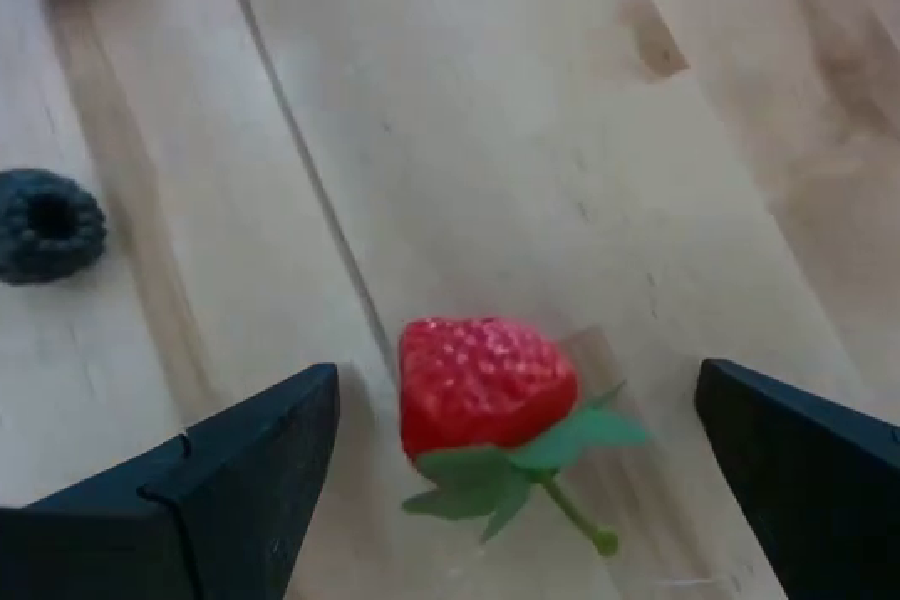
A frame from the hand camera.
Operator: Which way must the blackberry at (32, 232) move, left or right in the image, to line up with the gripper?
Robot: right
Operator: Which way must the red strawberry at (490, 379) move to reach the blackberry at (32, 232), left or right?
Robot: left
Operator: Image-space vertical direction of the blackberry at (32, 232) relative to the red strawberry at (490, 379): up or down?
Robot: up
